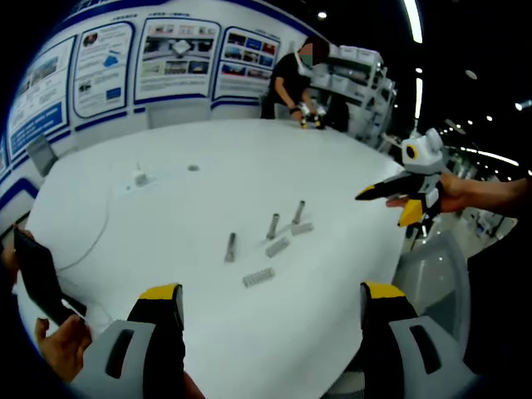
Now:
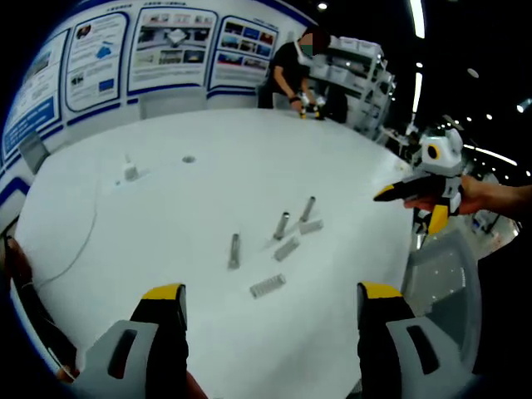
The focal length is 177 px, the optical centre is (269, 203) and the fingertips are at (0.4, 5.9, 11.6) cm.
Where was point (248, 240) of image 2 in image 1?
[245, 239]
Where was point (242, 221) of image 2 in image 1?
[239, 222]
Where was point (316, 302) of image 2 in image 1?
[302, 294]
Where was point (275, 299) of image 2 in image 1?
[266, 290]
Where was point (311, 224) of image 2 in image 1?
[302, 226]
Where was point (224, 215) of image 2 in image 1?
[223, 217]
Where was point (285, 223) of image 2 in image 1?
[276, 223]
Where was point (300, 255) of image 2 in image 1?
[290, 253]
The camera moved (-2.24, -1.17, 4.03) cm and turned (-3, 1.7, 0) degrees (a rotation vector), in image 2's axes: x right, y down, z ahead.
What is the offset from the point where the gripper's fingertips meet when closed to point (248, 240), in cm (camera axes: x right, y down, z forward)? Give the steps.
Match in image 1: (245, 239)
Lens distortion: too large to triangulate
Estimated depth ≈ 28.9 cm
Right of the camera ≈ -3.4 cm
Down from the camera ≈ 6.3 cm
Offset = (right, down, depth) - fingertips = (-3.4, 6.3, 28.9) - (0.4, 5.9, 11.6) = (-3.8, 0.4, 17.3) cm
Between the fingers? no
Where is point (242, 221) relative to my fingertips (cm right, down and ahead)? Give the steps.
Match in image 1: (239, 222)
Lens distortion: small
Corrected for the turn = (239, 222) rotated by (3, -1.7, 0) degrees = (234, 213)
Disparity in x = 234 - 242 = -8 px, too small to triangulate
Estimated depth ≈ 31.8 cm
Right of the camera = (x - centre x) × depth / focal length = (242 - 269) × 31.8 / 177 = -4.9 cm
Down from the camera = (y - centre y) × depth / focal length = (221 - 203) × 31.8 / 177 = 3.2 cm
Offset = (right, down, depth) - fingertips = (-4.9, 3.2, 31.8) - (0.4, 5.9, 11.6) = (-5.3, -2.7, 20.2) cm
Between the fingers? no
